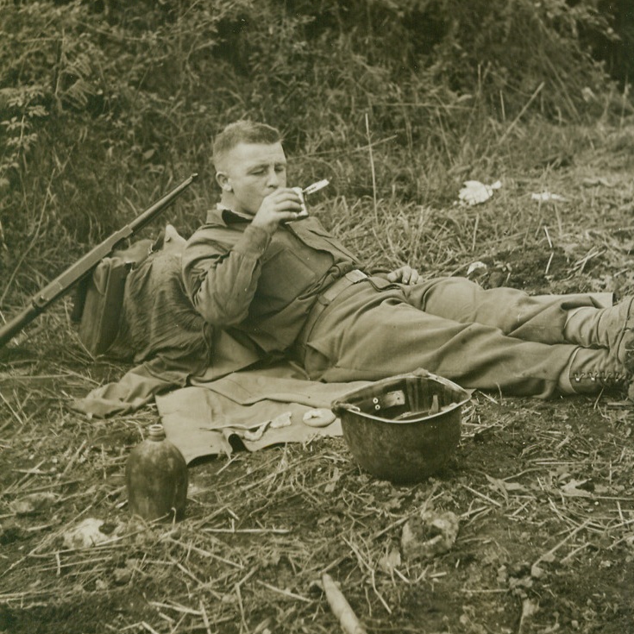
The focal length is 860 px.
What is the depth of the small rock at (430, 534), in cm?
239.3
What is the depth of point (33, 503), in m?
2.627
